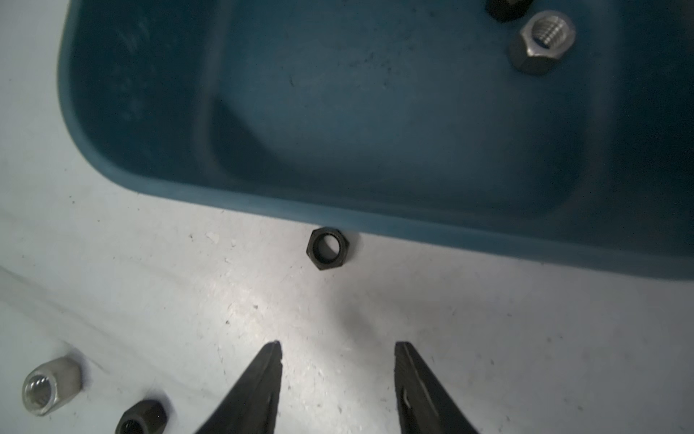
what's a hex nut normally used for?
It threads onto a bolt or stud to fasten parts together.
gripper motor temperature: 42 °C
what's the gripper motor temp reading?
42 °C
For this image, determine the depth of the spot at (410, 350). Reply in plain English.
The range from the camera to the spot at (410, 350) is 87 mm.
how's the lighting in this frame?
Dim and uneven
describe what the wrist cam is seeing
A blue bin on a pale surface with black and silver nuts in and around it, and two dark gripper fingers at the bottom edge.
